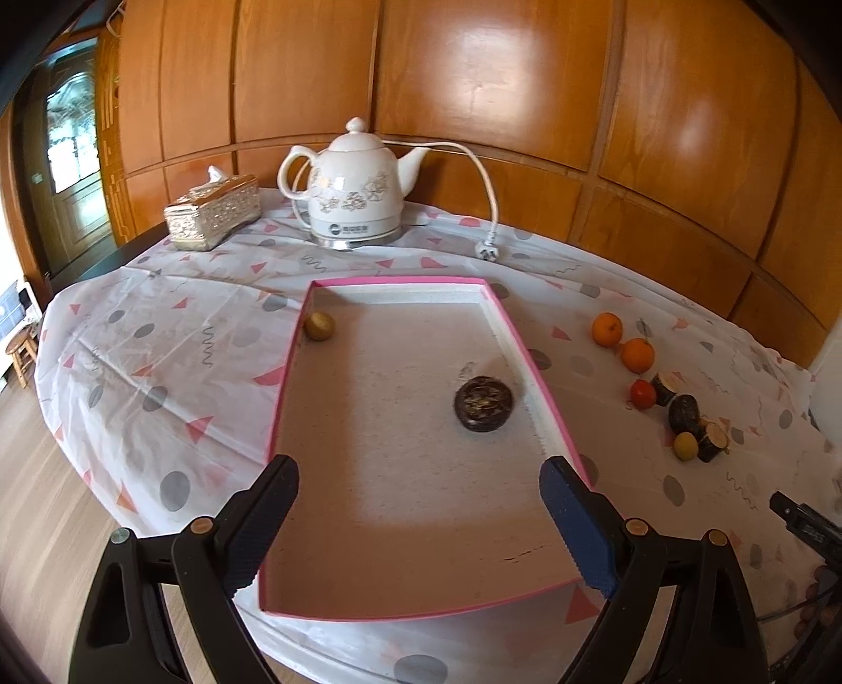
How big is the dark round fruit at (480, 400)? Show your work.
Real size: about 3.9 cm
Endpoints: (464, 384), (503, 423)
Size in pixels = sqrt((503 - 464)^2 + (423 - 384)^2) = 55 px
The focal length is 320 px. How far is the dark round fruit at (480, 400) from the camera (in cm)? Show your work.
Distance from the camera = focal length * real size / size in pixels = 320 * 3.9 / 55 = 22.7 cm
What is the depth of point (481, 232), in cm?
48.5
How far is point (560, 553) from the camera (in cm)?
16.0
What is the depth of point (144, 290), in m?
0.355
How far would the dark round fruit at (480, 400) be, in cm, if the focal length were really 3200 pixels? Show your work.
Distance from the camera = focal length * real size / size in pixels = 3200 * 3.9 / 55 = 226.9 cm
